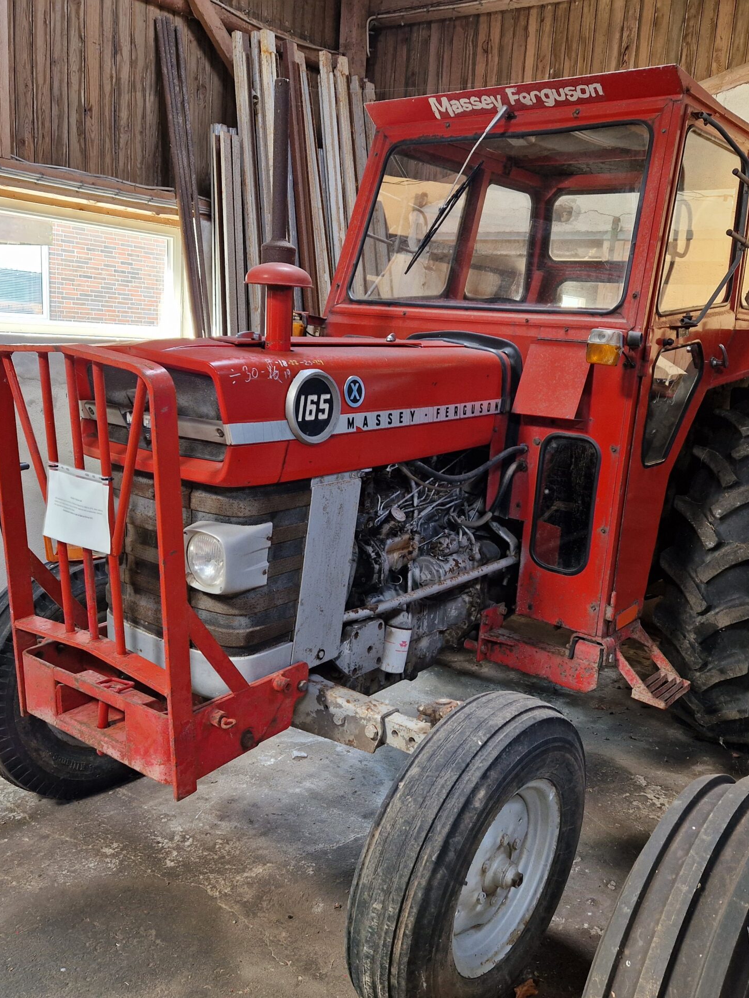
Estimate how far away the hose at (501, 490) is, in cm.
271.5
